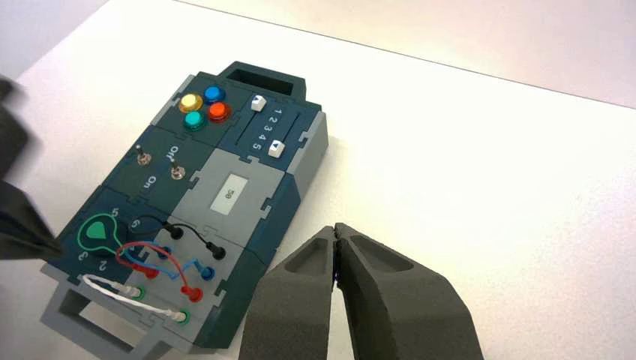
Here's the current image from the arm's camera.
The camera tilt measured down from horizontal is 61 degrees.
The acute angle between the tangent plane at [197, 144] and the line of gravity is 89 degrees.
